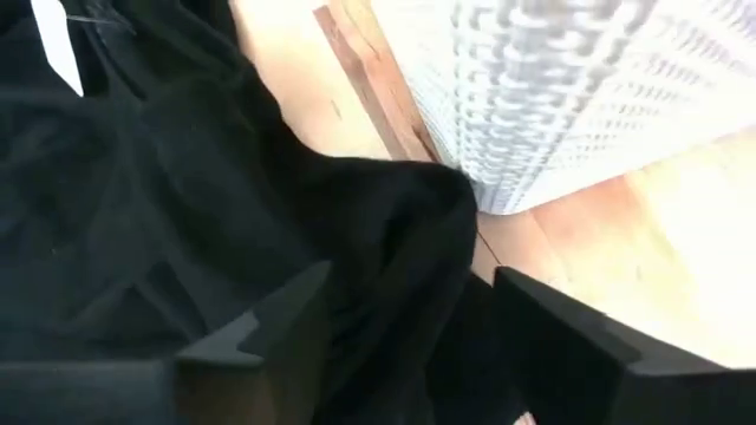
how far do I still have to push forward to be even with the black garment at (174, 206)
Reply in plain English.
0.077 m more.

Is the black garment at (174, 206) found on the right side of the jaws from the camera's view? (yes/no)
no

